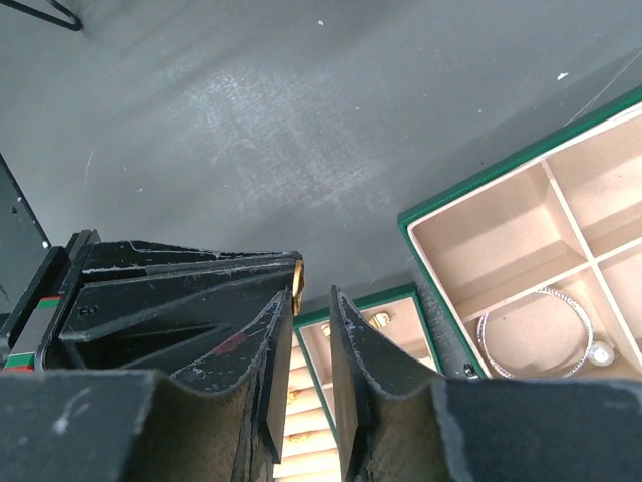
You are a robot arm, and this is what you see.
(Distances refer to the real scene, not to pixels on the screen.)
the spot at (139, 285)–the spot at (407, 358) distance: 98 millimeters
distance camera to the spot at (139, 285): 137 millimeters
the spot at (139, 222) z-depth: 317 millimeters
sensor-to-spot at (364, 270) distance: 287 millimeters
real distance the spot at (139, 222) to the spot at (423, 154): 227 millimeters
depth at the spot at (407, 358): 84 millimeters
